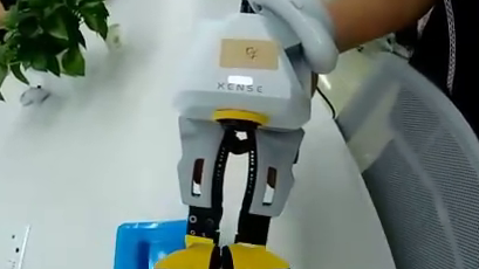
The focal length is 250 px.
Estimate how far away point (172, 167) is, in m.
0.390
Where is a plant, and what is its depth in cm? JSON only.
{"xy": [43, 39], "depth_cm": 41.4}
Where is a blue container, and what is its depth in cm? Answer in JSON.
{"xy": [142, 242], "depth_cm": 30.0}
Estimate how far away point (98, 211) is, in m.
0.345
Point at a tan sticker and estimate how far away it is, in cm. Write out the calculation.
Position in the image: (239, 53)
Endpoints: (221, 52), (277, 55)
Size in pixels = sqrt((277 - 221)^2 + (55 - 52)^2) = 56 px
Physical size ≈ 2.4 cm
Distance from the camera = focal length * physical size / size in pixels = 250 * 2.4 / 56 = 10.7 cm
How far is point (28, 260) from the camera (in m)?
0.281
